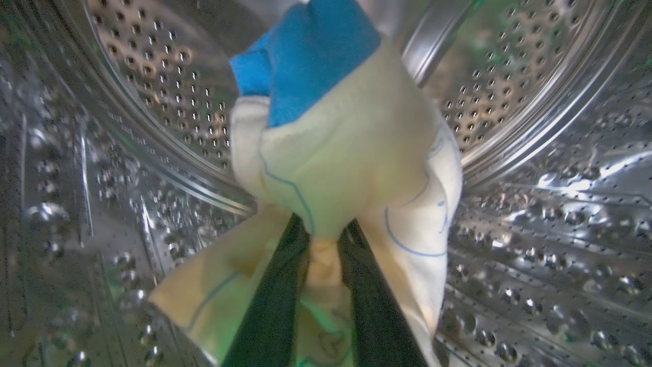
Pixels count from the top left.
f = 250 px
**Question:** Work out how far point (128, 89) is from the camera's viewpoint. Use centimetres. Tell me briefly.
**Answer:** About 25.3 cm from the camera.

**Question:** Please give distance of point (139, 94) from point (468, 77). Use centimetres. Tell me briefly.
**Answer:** 33.9 cm

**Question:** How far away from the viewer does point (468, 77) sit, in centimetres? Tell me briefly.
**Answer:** Its depth is about 24.6 cm.

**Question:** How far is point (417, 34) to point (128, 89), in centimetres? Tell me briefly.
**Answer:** Close to 29.5 cm.

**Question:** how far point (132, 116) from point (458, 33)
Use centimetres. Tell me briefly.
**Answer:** About 33.3 cm, straight-line.

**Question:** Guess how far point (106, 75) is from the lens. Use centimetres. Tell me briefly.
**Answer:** About 24.3 cm from the camera.

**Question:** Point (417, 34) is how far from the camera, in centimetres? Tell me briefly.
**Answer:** Estimated at 22.9 cm.

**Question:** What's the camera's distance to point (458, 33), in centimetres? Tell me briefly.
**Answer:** Roughly 22.9 cm.

